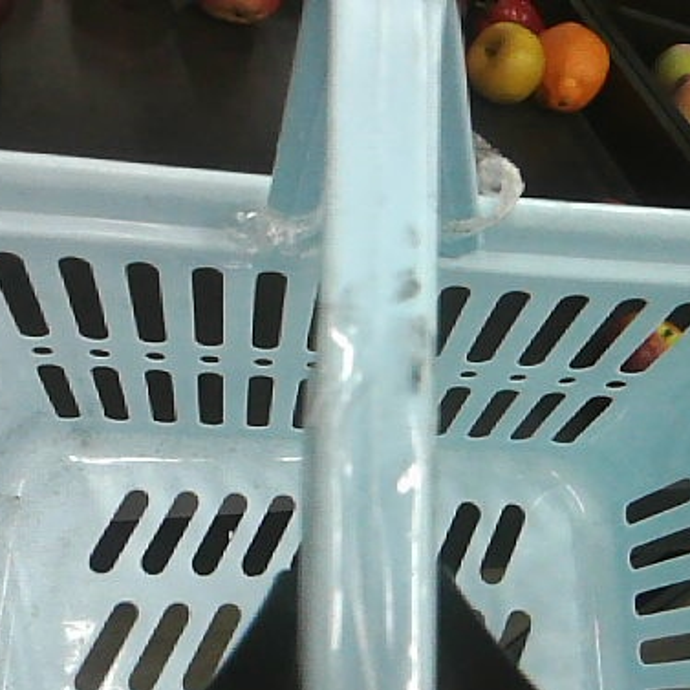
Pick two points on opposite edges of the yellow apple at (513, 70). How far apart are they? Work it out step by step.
Physical size ~ 8.8 cm
Endpoints: (478, 35), (534, 91)
Size in the image = sqrt((534 - 478)**2 + (91 - 35)**2) = 79 px
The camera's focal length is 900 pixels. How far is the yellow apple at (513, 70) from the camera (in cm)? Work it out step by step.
Depth = focal length * physical size / size in the image = 900 * 8.8 / 79 = 100.3 cm
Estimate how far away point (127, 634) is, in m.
0.303
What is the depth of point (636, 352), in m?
0.293
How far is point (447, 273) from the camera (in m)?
0.234
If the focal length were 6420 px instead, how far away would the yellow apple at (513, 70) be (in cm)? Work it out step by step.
Depth = focal length * physical size / size in the image = 6420 * 8.8 / 79 = 715.1 cm
